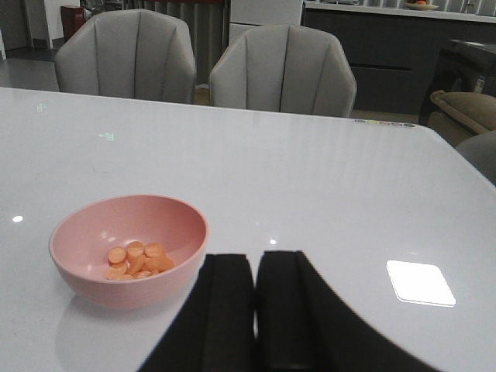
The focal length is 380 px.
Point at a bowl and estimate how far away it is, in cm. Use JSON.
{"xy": [107, 224], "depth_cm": 38.0}
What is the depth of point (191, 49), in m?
1.310
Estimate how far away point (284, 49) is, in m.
1.329
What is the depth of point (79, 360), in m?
0.290
